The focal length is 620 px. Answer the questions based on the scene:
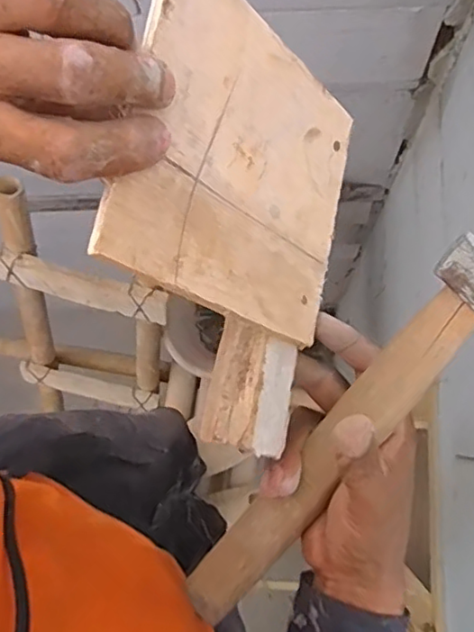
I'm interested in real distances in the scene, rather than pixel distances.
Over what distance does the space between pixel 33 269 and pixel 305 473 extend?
854mm

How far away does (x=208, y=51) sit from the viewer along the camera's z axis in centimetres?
27.9

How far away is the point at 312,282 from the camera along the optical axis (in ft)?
1.18

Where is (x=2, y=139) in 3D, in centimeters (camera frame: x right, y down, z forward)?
(-8.4, -6.3, 22.3)

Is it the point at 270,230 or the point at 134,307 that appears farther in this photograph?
the point at 134,307

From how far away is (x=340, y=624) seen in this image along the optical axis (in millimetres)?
363

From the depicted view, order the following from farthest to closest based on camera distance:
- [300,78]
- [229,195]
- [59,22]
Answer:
[300,78]
[229,195]
[59,22]

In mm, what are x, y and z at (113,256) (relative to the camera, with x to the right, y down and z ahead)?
(-48, -23, 243)

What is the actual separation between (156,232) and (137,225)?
0.01 meters

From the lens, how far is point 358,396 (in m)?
0.35

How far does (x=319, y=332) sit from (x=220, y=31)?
17.7 centimetres

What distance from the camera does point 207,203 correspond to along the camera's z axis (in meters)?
0.28

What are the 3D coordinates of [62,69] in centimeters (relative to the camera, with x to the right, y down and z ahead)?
(-5.8, -8.2, 20.5)

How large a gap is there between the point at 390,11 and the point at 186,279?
2.471 ft

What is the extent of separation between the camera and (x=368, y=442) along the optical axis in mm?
300

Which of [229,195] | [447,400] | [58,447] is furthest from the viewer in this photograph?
[447,400]

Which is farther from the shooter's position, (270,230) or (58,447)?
(58,447)

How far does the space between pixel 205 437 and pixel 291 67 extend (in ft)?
0.68

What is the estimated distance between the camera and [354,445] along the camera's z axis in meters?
0.30

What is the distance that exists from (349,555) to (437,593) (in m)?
0.75

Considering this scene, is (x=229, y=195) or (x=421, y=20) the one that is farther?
(x=421, y=20)

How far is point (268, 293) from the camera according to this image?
1.067 ft

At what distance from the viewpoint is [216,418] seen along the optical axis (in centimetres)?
34.7
